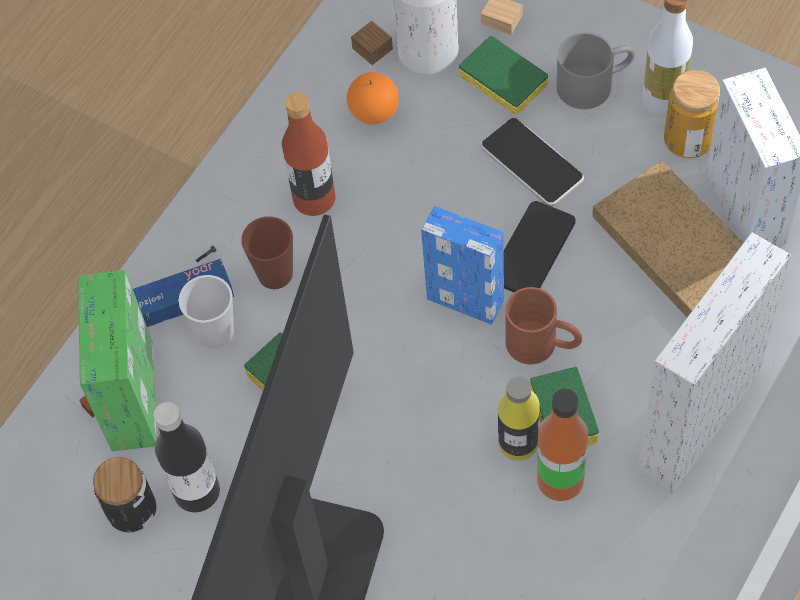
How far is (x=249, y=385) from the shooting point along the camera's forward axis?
2.38 m

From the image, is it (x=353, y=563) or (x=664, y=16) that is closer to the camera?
(x=353, y=563)

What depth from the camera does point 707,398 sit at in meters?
2.11

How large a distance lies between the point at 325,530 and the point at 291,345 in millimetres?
427

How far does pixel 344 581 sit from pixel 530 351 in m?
0.38

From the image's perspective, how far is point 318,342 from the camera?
6.678 ft

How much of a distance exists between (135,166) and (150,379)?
44.91 inches

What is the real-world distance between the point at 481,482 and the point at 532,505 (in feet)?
0.23

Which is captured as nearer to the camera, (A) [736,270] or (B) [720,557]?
(A) [736,270]

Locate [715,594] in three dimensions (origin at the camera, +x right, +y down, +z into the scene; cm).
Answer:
(38.6, 36.0, 220.4)

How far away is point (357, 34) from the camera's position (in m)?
2.61

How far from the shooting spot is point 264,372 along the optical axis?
2348 millimetres

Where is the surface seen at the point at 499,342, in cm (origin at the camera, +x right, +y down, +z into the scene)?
(13.2, 5.6, 238.7)

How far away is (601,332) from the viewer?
238.6cm

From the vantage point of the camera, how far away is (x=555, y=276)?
2431 millimetres

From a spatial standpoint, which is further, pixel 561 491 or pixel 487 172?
pixel 487 172

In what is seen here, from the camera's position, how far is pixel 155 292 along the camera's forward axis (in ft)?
7.91

